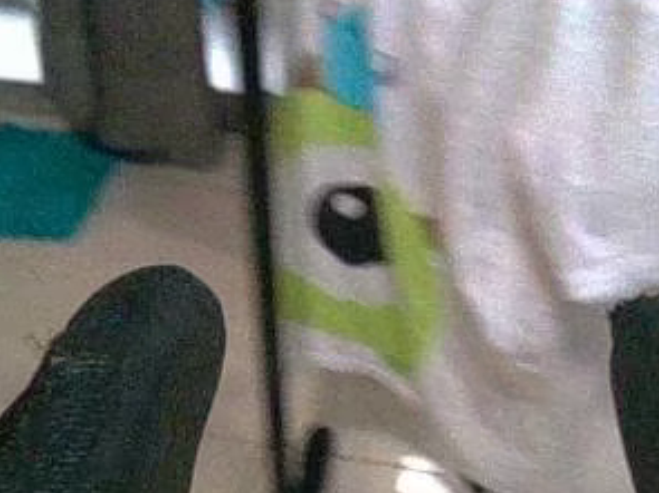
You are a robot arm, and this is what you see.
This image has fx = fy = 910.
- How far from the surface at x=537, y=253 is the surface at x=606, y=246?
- 6.3 cm
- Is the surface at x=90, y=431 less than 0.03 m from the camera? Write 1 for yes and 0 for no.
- 0
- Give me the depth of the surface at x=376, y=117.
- 64.9 cm
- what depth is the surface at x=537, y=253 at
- 54.9 cm
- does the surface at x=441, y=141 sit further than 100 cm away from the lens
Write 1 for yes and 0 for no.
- 0
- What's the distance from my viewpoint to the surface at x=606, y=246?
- 49.2 cm
